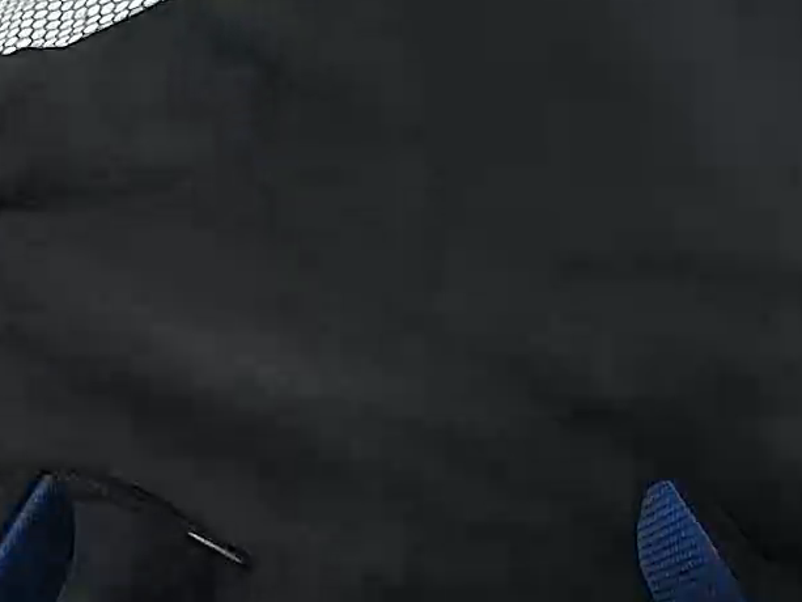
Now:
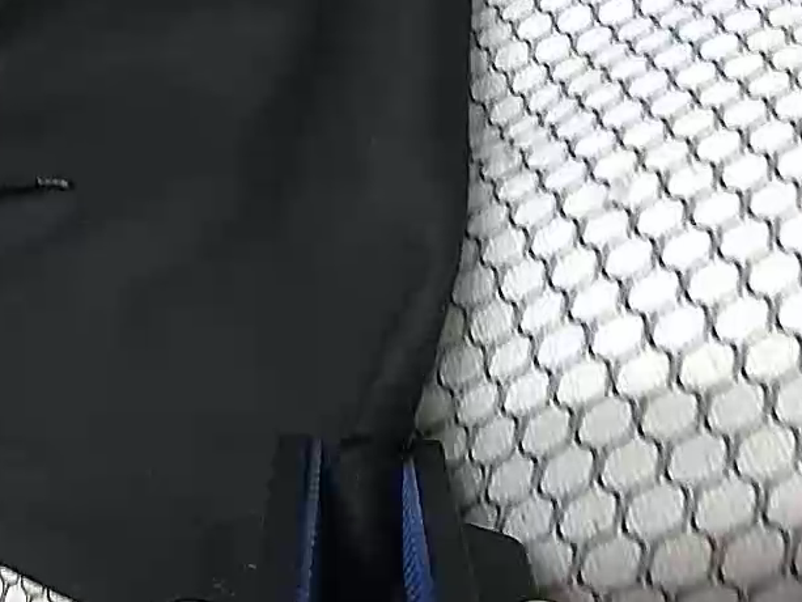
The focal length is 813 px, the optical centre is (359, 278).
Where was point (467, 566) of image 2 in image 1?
on the gripper
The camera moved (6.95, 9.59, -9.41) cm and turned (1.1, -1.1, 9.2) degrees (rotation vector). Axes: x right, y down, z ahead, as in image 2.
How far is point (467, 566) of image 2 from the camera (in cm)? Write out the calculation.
In image 1: it moves with the camera, so can't triangulate
Estimated depth ≈ 9.2 cm
